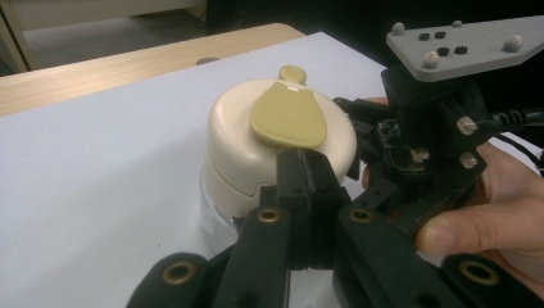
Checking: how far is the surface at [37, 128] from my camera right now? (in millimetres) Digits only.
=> 252
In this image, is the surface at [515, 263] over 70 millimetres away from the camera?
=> yes
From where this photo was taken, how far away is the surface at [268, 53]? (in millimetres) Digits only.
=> 447
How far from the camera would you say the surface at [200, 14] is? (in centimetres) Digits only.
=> 193.9
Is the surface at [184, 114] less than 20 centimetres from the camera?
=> no
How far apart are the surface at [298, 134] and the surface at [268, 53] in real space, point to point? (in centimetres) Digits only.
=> 37.8
